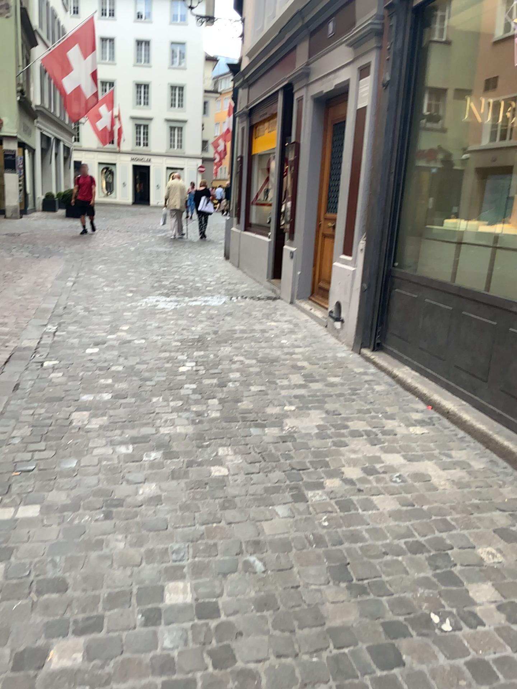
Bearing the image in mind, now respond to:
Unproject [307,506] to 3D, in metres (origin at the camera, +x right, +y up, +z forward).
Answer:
(0.22, -0.75, 2.53)

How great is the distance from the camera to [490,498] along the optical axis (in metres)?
2.63

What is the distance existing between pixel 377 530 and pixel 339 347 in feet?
8.86

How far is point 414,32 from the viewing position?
173 inches

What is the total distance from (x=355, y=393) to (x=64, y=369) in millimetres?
2153

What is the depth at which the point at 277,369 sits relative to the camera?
4410 mm

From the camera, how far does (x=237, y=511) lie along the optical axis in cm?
247

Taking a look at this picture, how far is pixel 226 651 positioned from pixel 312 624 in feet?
0.96

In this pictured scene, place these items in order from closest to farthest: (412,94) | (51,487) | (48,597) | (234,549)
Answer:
(48,597), (234,549), (51,487), (412,94)

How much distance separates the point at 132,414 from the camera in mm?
3541

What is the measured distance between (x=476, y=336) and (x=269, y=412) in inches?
53.1

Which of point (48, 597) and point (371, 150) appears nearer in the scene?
point (48, 597)

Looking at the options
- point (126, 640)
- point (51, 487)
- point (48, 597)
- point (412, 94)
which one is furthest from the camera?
point (412, 94)

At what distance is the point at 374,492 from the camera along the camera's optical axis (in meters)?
2.68

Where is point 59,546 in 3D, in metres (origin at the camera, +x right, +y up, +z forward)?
(-0.76, -0.80, 2.20)

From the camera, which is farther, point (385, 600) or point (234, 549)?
point (234, 549)

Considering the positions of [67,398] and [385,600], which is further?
[67,398]

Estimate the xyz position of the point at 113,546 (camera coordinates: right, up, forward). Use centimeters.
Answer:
(-56, -81, 221)

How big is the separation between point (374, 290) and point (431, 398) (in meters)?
1.18

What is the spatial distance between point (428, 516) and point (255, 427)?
1197 millimetres

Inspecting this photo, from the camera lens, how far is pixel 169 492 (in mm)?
2611

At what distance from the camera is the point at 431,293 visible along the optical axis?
157 inches

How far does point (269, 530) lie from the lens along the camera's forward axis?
234cm
